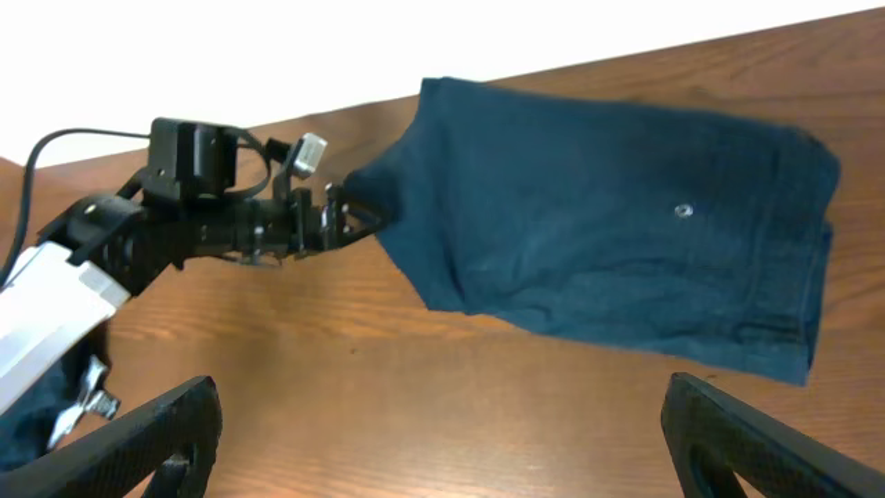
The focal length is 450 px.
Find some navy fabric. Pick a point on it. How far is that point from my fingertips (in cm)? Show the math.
Where the fingertips would meet: pixel (437, 411), depth ≈ 9.5 cm
Navy fabric: pixel (535, 187), depth ≈ 51.8 cm
Ahead = object depth - fingertip depth = 51.8 - 9.5 = 42.3 cm
Right of the fingertips ≈ 11.3 cm
Down from the fingertips ≈ -10.3 cm
Straight-line distance = √(ahead² + right² + down²) = √(42.3² + 11.3² + (-10.3)²) = 45.0 cm
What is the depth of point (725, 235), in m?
0.438
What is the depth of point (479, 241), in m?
0.517
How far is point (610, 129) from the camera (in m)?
0.519
